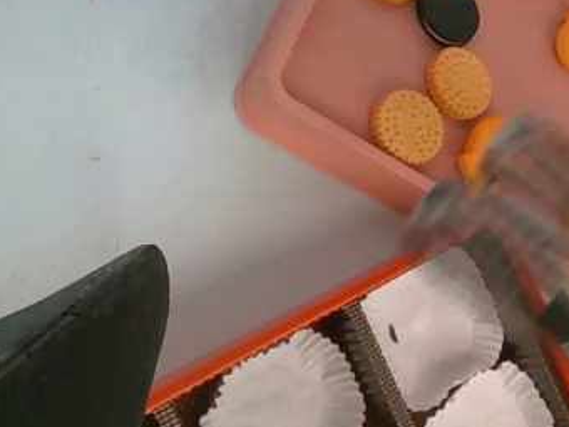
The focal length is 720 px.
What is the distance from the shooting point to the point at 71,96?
0.383 m

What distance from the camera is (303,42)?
0.426 metres

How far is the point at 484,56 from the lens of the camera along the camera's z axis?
0.479 meters

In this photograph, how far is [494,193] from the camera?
1.313ft

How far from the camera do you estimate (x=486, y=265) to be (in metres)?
0.422

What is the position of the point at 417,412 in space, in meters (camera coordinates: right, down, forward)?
(0.076, 0.112, 0.407)

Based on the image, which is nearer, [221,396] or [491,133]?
[221,396]

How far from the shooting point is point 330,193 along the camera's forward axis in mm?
430

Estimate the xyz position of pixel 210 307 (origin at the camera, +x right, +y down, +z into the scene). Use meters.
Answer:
(-0.037, 0.048, 0.388)

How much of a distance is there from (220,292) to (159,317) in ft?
0.802

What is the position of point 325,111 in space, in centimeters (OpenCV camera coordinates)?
(2.5, -6.0, 42.1)

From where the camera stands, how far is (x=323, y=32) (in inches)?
17.05

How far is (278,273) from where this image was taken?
407 millimetres

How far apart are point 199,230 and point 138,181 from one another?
41 millimetres

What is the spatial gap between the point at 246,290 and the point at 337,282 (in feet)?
0.180

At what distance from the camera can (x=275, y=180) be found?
0.418 meters

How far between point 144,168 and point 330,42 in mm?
135

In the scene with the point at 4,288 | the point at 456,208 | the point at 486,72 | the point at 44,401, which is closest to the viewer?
the point at 44,401

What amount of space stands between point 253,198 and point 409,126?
0.103m

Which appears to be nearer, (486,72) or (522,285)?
(522,285)

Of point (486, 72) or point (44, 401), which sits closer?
point (44, 401)

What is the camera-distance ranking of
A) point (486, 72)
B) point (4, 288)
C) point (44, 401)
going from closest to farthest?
point (44, 401) → point (4, 288) → point (486, 72)

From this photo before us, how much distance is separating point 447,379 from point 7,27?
30.5 cm
